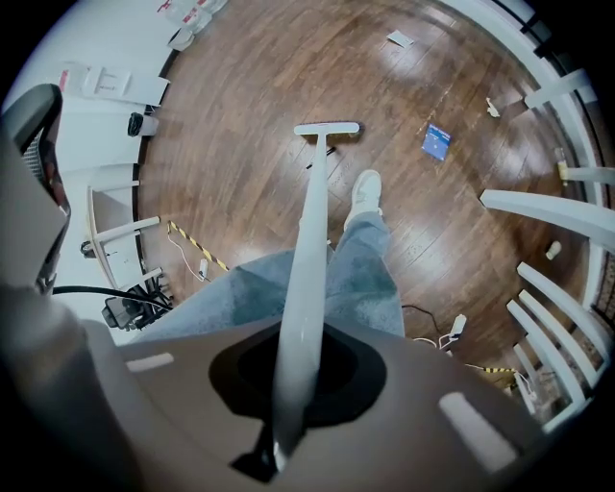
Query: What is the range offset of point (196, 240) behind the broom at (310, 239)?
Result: ~86.2 cm.
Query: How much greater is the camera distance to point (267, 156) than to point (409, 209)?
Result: ~11.9 cm.
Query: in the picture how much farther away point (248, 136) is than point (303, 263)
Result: ~49.4 cm.
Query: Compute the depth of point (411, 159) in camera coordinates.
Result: ~42.3 cm.
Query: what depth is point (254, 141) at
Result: ~59.7 cm.
